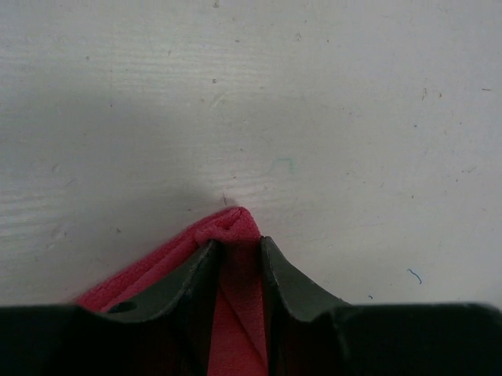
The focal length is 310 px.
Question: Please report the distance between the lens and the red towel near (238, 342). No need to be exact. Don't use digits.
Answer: Seventeen centimetres.

